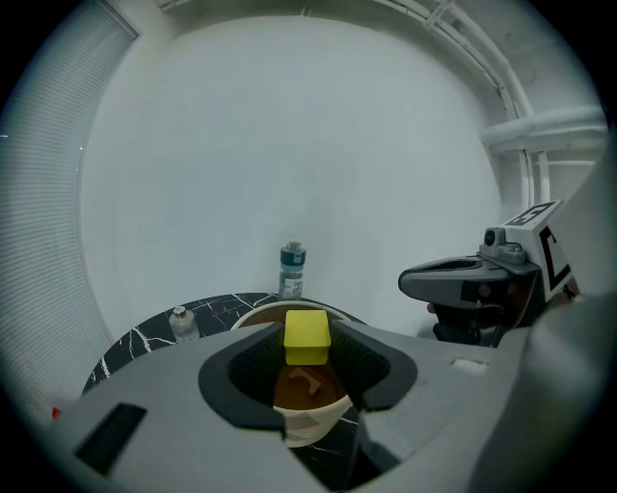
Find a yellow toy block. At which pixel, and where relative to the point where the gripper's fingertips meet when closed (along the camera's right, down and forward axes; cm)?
(307,329), offset (-0.9, 1.1, -0.6)

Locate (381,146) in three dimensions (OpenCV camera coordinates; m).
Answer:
(0.370, -0.509, 0.605)

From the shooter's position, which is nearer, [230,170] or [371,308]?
[230,170]

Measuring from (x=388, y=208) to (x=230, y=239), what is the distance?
0.790 metres

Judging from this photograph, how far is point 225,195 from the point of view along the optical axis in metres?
0.590

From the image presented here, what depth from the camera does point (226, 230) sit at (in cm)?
62.0

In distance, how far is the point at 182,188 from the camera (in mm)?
551

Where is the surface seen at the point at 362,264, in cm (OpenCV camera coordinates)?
(28.3, 9.0, 72.1)

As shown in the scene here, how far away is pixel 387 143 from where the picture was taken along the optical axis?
603mm

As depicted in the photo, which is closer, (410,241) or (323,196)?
(323,196)

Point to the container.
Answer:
(310, 424)

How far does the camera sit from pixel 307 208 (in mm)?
641

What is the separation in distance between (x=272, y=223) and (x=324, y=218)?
0.238 m

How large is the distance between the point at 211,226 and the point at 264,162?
0.386 m

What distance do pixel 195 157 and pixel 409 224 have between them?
1156 millimetres

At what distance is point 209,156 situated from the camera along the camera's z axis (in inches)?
21.34

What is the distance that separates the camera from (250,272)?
669 mm

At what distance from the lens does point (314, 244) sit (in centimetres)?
67.6

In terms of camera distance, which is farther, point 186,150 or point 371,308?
point 371,308
